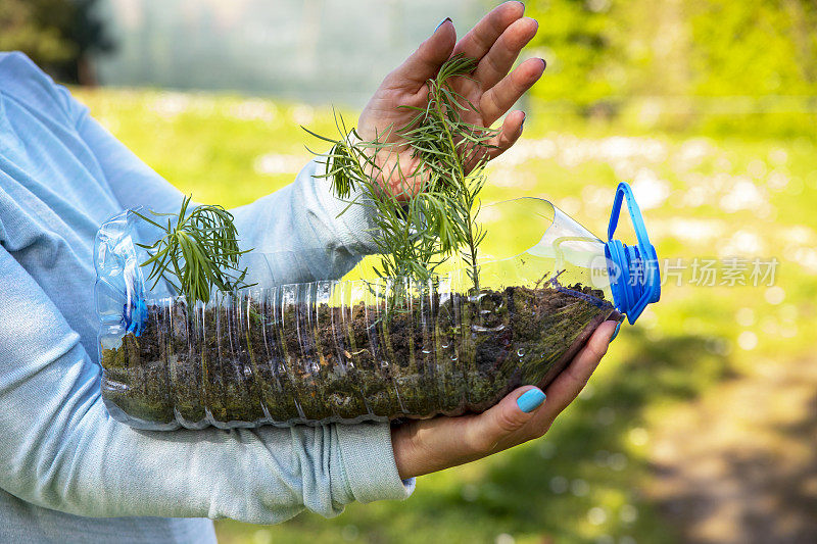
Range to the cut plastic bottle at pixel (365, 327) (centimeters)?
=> 63.1
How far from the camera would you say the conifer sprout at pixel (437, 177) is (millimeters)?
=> 672
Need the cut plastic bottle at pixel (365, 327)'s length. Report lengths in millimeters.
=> 338
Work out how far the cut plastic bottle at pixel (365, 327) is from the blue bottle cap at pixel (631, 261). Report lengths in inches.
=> 6.6
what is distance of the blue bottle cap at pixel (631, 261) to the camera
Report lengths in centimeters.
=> 65.4
